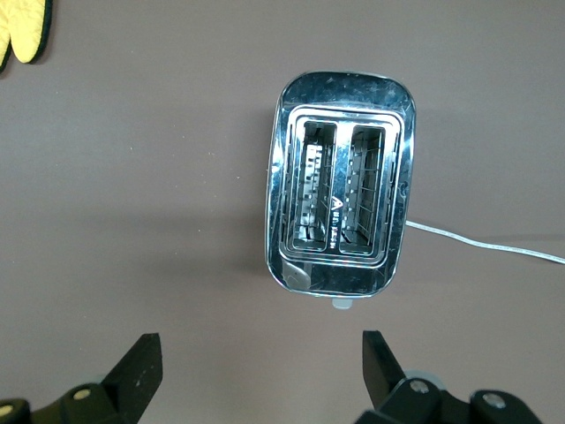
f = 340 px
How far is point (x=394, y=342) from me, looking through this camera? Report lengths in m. 0.578
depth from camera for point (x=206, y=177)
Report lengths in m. 0.557
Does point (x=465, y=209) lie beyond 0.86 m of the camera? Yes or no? no
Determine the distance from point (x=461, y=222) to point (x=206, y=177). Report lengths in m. 0.419
